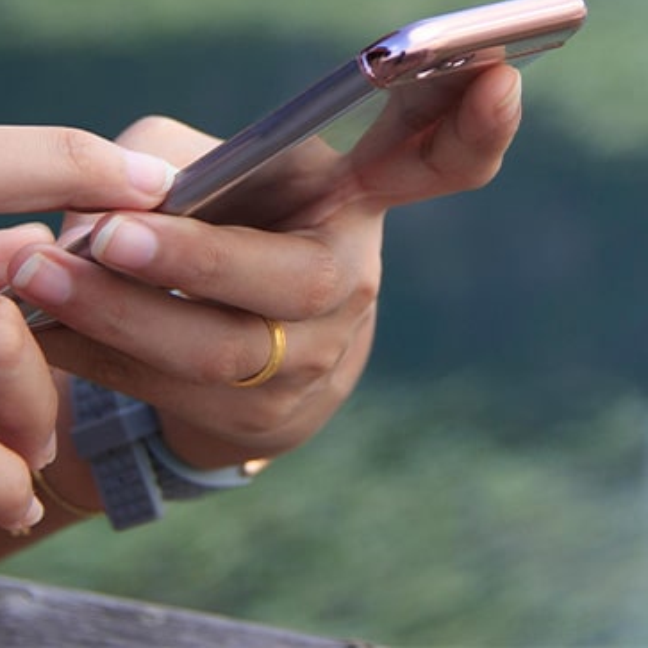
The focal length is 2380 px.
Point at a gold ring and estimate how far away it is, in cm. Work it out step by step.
Location: (274, 356)
Edge pixels: (256, 384), (281, 324)
Span in the image = √((281 - 256)² + (384 - 324)²) = 65 px
Real span ≈ 1.3 cm
Distance = focal length · real span / span in the image = 2380 · 1.3 / 65 = 47.6 cm
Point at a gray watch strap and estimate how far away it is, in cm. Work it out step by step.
Location: (138, 457)
Edge pixels: (72, 407), (197, 497)
Span in the image = √((197 - 72)² + (497 - 407)²) = 154 px
Real span ≈ 3.6 cm
Distance = focal length · real span / span in the image = 2380 · 3.6 / 154 = 55.6 cm
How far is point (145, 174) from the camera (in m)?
0.442
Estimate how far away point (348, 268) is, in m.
0.477
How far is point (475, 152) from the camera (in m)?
0.468
